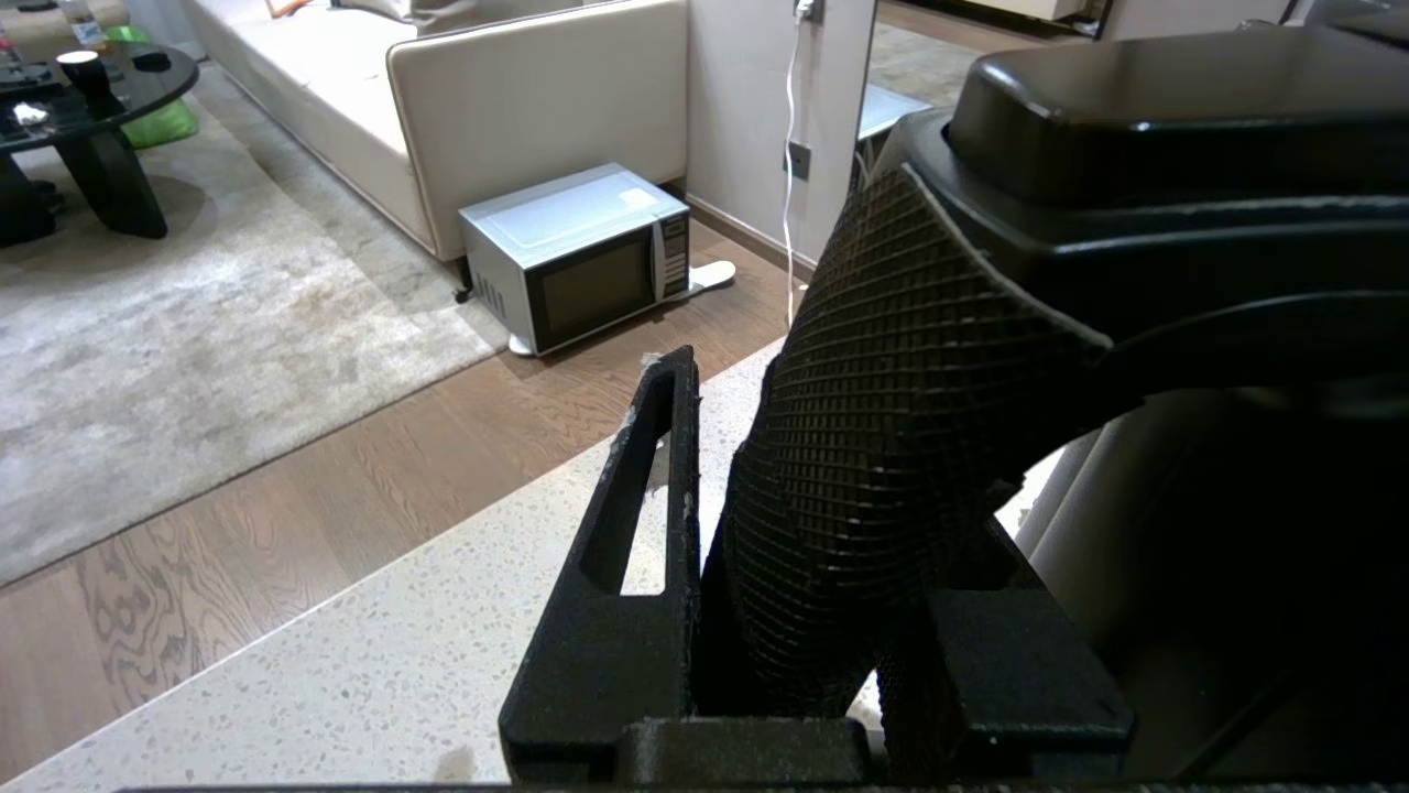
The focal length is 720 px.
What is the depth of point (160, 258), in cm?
197.5
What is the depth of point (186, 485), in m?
1.421
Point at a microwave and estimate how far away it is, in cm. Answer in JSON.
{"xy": [579, 240], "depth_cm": 160.8}
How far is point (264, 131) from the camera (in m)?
2.540
